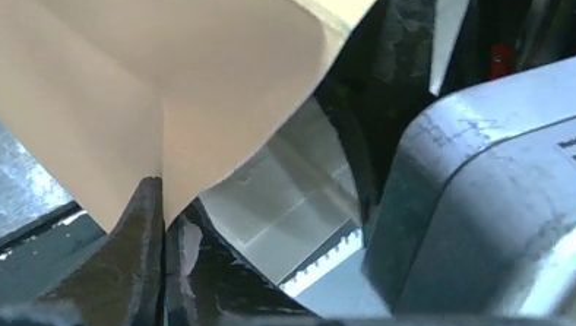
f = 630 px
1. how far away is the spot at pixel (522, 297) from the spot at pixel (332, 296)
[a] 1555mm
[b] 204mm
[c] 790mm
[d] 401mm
d
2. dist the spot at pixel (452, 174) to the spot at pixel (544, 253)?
13mm.
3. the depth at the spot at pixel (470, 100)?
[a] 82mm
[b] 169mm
a
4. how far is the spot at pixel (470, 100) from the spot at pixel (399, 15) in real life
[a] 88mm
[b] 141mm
b
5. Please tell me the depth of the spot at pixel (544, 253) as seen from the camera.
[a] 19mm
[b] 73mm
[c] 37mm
b
